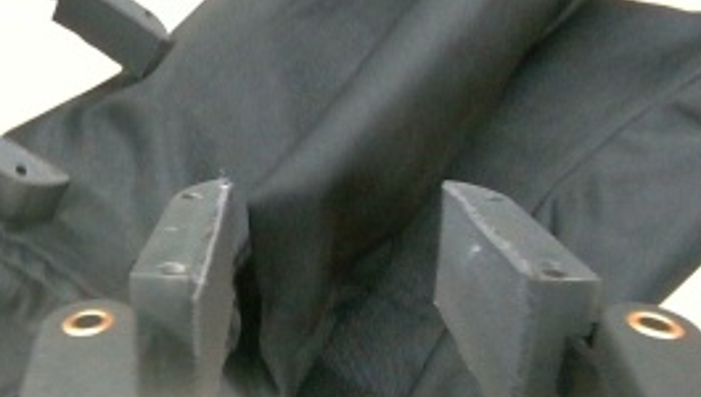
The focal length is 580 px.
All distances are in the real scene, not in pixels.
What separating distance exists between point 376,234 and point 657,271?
0.240ft

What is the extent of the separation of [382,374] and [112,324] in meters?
0.098

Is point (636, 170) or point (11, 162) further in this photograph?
point (636, 170)

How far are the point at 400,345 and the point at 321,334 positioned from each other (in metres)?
0.021

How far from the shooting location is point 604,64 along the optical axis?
20.6 cm

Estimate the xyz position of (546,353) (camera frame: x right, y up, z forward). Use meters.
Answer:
(0.023, -0.019, 0.073)

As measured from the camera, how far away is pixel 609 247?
0.544 feet

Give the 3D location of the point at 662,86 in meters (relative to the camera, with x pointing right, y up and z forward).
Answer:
(0.100, 0.037, 0.197)

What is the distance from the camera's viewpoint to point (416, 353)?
153mm

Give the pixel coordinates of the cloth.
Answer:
(387, 136)

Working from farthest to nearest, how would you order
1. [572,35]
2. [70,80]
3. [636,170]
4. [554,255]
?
[70,80]
[572,35]
[636,170]
[554,255]

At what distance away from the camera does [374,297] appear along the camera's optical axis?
6.52 inches

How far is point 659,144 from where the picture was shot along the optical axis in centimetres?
18.4

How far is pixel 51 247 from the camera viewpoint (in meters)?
0.185

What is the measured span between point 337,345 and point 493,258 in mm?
86

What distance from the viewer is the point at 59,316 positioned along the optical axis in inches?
2.60

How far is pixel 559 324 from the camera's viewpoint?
0.236ft

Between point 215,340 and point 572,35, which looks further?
point 572,35
